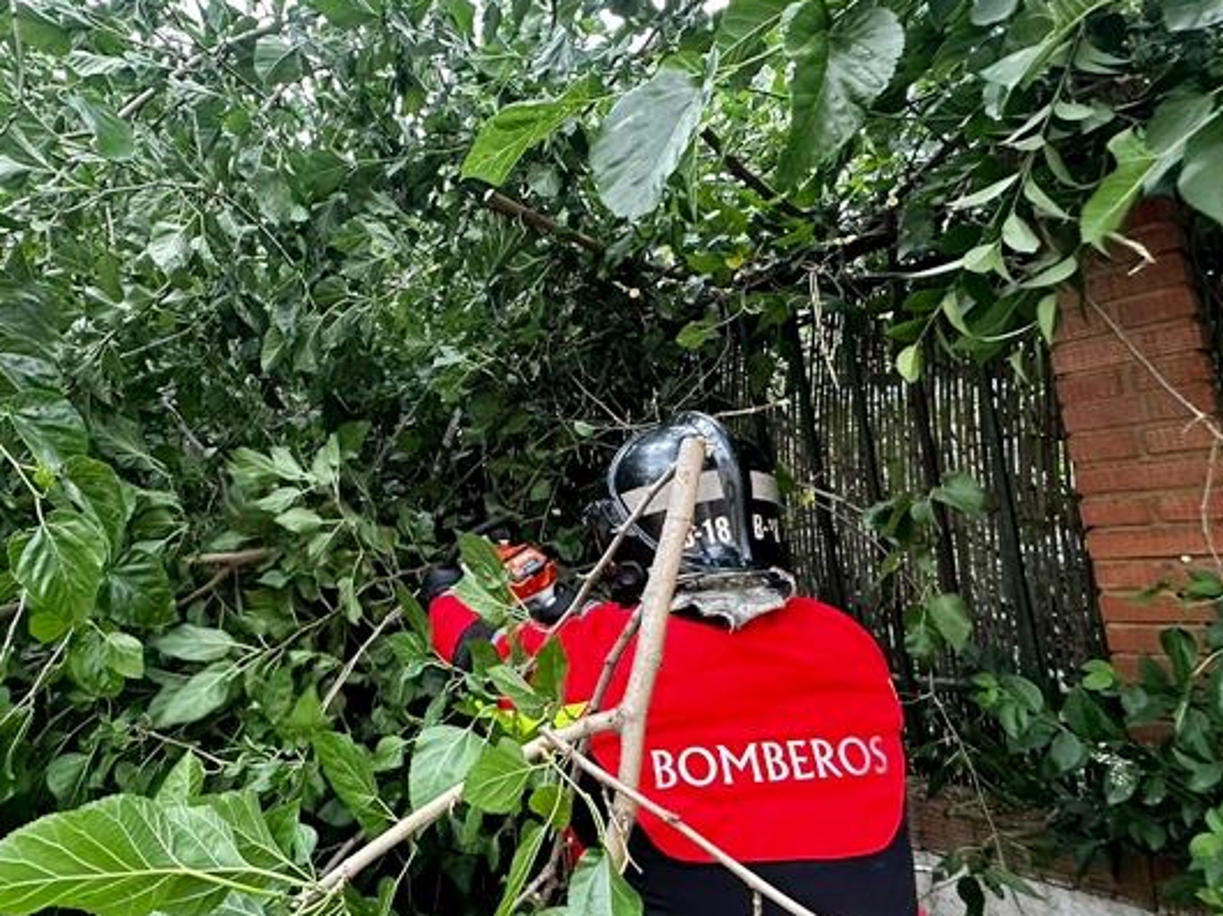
(1) Determine the physical width of the black helmet. Tell me briefly.
Solution: 0.26 m
(2) Determine whether the thin twig at (x=651, y=640) is wider than 0.01 m.
Solution: yes
(3) Tell me the distance from the viewpoint to the thin twig at (x=651, y=640). Tell me briefly.
Solution: It's roughly 0.83 m from the lens.
(4) Report the depth value at the black helmet. Tell me briefly.
Solution: Close to 1.39 m.
(5) The black helmet at (x=716, y=508) is how far from the thin twig at (x=651, y=640)? Tell me briefly.
Solution: The distance is about 0.60 m.
